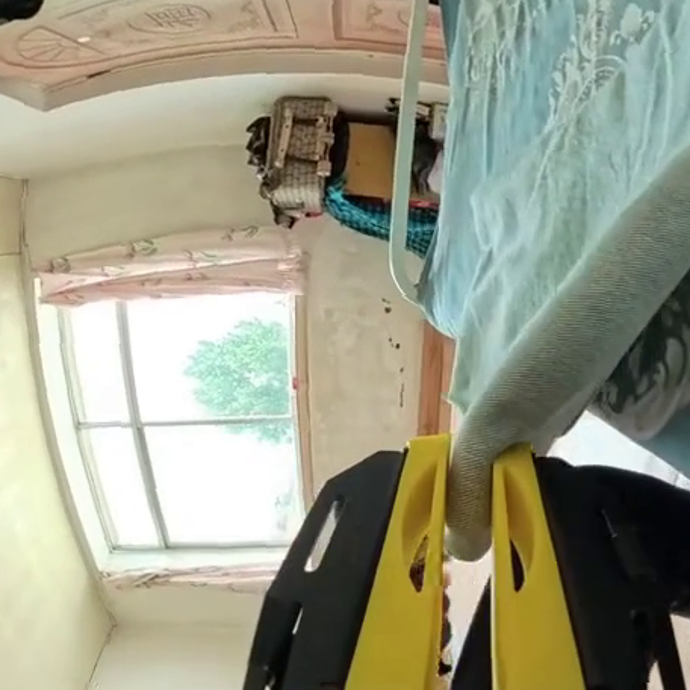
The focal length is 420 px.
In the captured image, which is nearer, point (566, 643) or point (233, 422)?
point (566, 643)

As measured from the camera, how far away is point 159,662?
10.154 feet

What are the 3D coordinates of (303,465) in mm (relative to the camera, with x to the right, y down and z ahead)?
(-356, 943, 3375)

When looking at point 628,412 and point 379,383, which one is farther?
point 379,383

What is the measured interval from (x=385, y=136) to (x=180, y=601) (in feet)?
13.340

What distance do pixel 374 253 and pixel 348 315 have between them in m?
0.475

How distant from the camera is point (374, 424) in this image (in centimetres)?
330.3

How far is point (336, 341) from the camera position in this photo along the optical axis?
10.441ft

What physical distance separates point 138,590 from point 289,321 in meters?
2.922

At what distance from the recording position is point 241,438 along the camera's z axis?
3506 millimetres

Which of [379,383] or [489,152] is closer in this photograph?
[489,152]

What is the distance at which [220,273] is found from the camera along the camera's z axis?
3021mm

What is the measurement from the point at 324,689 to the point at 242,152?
321.0cm

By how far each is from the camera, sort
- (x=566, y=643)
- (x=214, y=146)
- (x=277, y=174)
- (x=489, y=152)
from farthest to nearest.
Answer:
(x=214, y=146)
(x=277, y=174)
(x=489, y=152)
(x=566, y=643)

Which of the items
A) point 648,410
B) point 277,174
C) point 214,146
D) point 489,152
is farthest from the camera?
point 214,146

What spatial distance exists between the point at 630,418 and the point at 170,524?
4.243m

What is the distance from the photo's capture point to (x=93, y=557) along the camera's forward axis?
11.448 feet

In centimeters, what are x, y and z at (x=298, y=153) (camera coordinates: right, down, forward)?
(-26.5, -96.8, 213.0)

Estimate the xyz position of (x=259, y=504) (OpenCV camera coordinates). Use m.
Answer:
(-0.800, 1.351, 3.599)

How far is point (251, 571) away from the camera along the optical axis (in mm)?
3358

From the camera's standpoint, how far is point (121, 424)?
3536 mm

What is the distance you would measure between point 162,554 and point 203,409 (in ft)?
5.108

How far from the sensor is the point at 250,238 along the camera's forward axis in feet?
9.517
